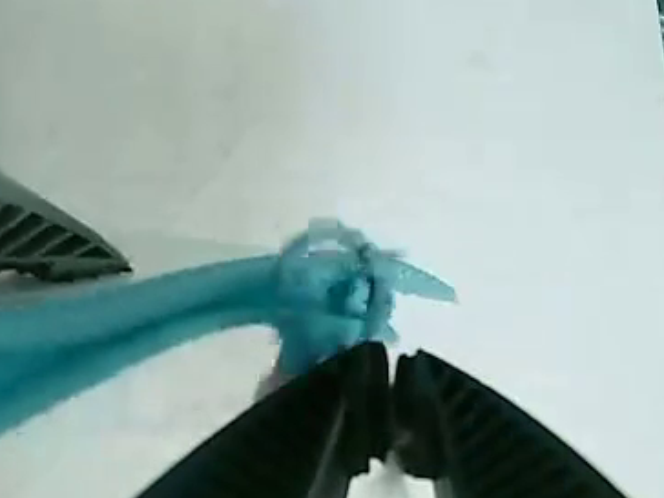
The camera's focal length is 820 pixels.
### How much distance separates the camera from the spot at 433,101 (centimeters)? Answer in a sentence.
It's about 43.9 centimeters away.

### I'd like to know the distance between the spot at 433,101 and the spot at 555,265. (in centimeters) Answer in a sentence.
My estimate is 11.6 centimeters.

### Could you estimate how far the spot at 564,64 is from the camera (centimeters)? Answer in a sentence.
It's roughly 49.9 centimeters from the lens.

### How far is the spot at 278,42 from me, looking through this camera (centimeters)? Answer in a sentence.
The depth is 39.8 centimeters.

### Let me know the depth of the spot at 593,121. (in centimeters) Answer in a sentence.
That's 50.1 centimeters.

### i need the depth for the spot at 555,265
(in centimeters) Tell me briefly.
45.8 centimeters from the camera.

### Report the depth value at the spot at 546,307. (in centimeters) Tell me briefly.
Close to 44.6 centimeters.

